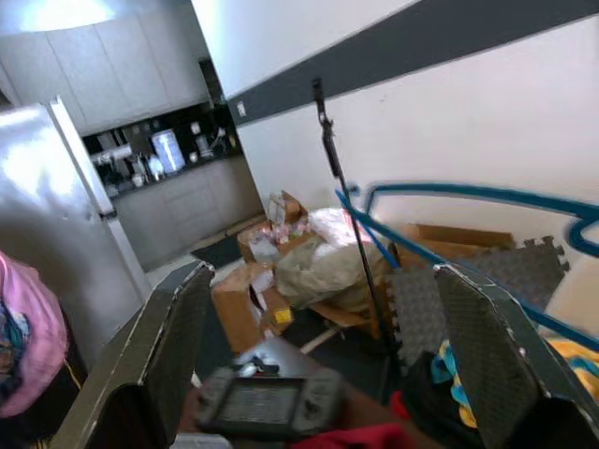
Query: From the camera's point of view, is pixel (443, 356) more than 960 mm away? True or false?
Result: False
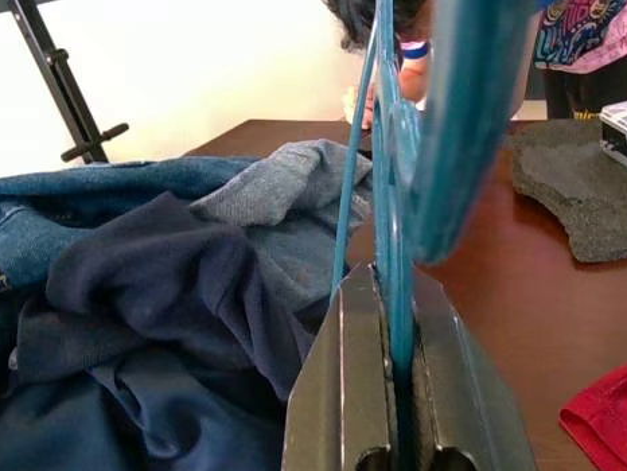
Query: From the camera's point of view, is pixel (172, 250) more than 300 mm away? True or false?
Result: False
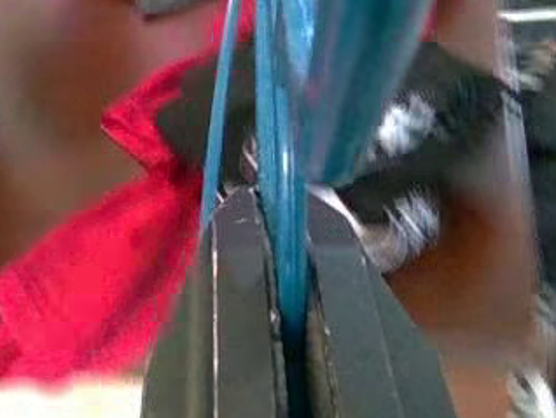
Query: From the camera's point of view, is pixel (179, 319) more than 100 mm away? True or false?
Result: False
